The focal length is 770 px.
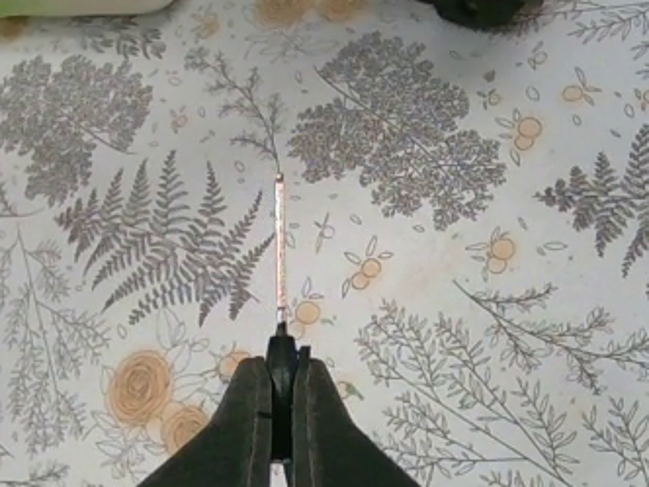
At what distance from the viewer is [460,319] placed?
1.087 feet

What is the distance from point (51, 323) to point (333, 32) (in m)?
0.228

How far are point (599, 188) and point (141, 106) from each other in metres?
0.277

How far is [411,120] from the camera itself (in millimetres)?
384

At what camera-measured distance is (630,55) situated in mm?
349

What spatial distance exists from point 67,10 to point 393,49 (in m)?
0.238

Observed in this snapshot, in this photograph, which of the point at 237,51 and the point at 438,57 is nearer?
the point at 438,57

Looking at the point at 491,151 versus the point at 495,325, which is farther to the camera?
the point at 491,151

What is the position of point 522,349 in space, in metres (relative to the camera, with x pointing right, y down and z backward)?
(0.081, 0.043, -0.315)

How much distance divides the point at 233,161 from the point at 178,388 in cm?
12.7

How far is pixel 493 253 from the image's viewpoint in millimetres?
338

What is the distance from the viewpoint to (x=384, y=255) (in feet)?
1.181

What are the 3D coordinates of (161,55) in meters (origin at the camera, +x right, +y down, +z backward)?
(-0.103, -0.118, -0.484)

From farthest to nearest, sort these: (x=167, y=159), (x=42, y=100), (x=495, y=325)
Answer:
(x=42, y=100) > (x=167, y=159) > (x=495, y=325)

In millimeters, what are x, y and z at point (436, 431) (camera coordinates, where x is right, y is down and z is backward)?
(46, 77, -316)

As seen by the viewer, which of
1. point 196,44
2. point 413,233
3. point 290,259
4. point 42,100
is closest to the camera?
point 413,233

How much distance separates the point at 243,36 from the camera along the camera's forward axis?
460 mm

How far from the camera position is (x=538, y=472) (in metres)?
0.293

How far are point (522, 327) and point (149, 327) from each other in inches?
7.57

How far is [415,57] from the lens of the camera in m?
0.399

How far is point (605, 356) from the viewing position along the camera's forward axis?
30.0 centimetres

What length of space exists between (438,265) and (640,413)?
0.104 m

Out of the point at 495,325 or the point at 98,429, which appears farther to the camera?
the point at 98,429
